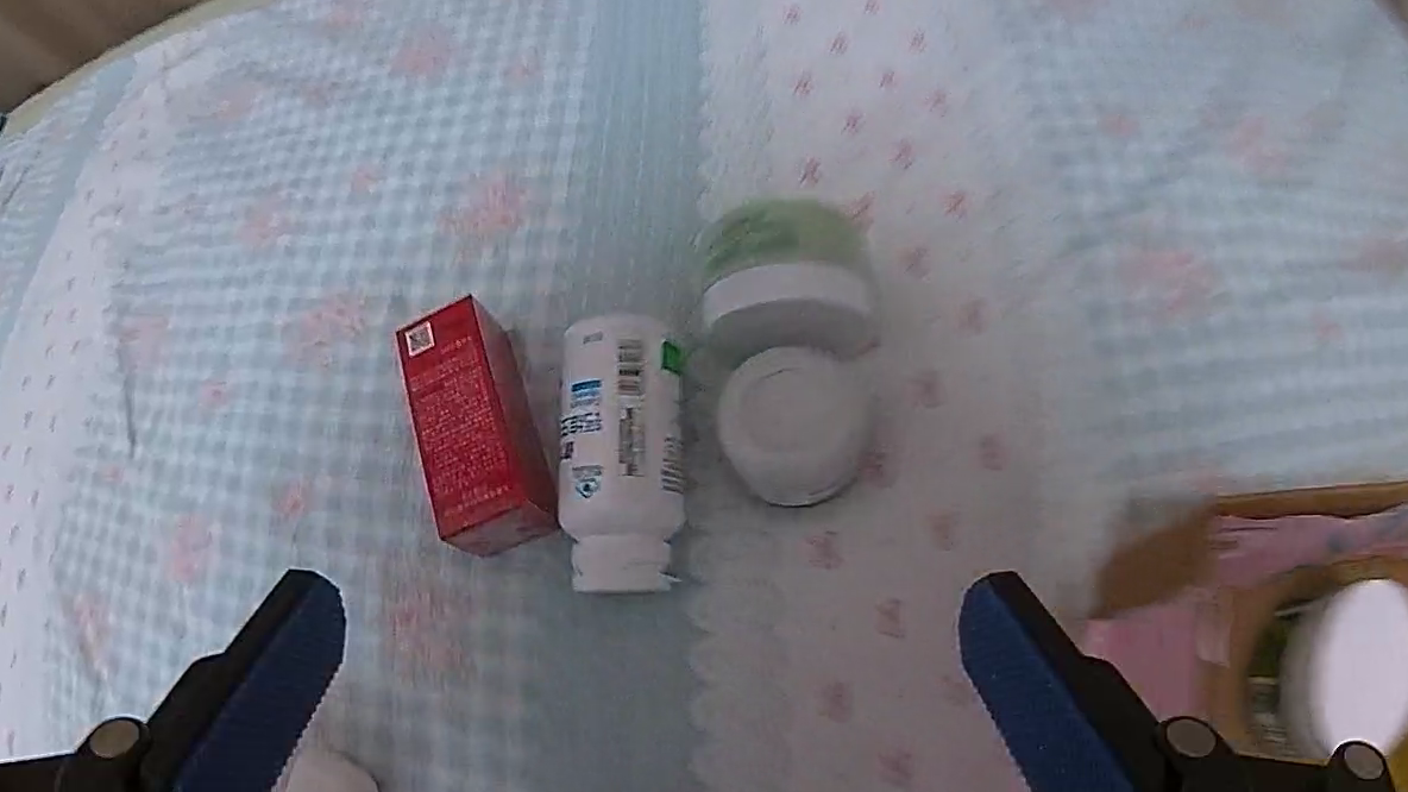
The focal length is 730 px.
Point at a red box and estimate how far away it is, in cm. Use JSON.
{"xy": [472, 441], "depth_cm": 28.3}
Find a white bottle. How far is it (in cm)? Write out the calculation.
Location: (621, 465)
Edges: (622, 314), (622, 594)
Apparent size = 594 - 314 = 280 px
True size ~ 10.4 cm
Depth = focal length * true size / apparent size = 730 * 10.4 / 280 = 27.1 cm
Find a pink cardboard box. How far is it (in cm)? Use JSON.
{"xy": [1183, 548], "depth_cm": 16.6}
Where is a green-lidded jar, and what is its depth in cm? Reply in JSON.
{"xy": [785, 275], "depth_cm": 25.0}
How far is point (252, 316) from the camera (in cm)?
37.7
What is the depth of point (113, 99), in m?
0.546
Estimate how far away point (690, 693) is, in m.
0.258
